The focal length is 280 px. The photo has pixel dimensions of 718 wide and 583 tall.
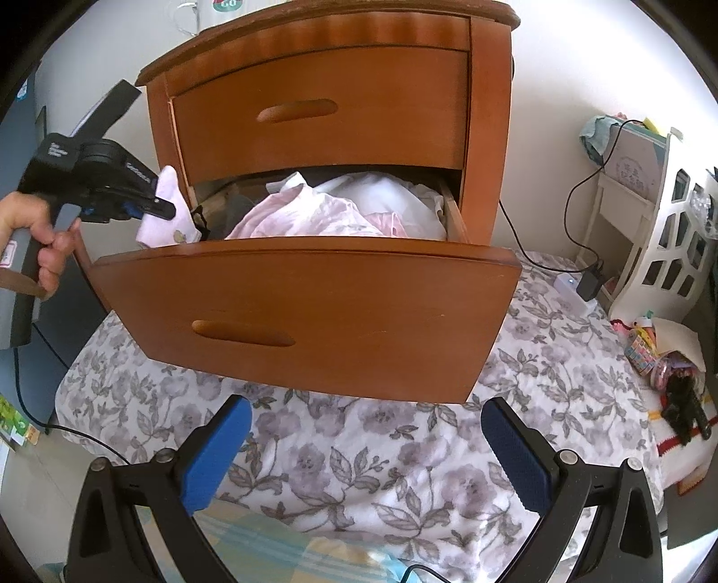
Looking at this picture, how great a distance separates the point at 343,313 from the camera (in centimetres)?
17.0

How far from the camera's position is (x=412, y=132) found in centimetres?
24.8

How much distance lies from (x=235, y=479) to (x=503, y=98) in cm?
53.9

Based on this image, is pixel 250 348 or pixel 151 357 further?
pixel 151 357

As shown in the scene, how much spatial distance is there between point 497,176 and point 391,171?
6.22 inches

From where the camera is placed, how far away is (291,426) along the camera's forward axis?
0.337m

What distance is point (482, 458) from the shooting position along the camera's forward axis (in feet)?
0.949

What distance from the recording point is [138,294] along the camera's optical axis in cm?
19.0

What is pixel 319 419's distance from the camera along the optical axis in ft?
1.129

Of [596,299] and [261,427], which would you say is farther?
[596,299]

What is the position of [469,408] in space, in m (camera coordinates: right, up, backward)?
(0.145, -0.128, -0.344)

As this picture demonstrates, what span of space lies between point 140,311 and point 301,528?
0.928ft

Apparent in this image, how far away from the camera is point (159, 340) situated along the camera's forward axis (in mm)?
234

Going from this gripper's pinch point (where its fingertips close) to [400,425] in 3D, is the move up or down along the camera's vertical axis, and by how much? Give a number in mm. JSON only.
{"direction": "down", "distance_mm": 105}

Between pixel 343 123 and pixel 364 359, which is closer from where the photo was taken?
pixel 364 359

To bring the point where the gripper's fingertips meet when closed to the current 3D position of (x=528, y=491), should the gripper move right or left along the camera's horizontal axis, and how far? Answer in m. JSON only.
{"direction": "right", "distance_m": 0.051}

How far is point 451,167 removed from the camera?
0.269m

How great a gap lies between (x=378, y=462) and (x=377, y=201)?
30.8 centimetres

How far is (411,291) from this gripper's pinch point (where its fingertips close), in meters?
0.060

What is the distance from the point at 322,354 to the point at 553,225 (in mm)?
729

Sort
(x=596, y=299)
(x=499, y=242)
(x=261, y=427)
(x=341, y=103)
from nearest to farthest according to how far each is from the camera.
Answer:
(x=341, y=103), (x=261, y=427), (x=596, y=299), (x=499, y=242)

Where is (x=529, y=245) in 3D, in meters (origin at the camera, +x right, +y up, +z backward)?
(0.464, 0.197, -0.652)

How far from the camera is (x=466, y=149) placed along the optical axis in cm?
24.7

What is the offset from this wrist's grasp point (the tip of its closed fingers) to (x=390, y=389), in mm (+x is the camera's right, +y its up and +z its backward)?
(21, -24, -92)

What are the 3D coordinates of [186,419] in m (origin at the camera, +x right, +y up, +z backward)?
(-0.271, -0.158, -0.336)

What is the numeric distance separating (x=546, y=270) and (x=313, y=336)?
2.117 ft

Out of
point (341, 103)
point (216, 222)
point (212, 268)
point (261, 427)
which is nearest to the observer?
point (212, 268)
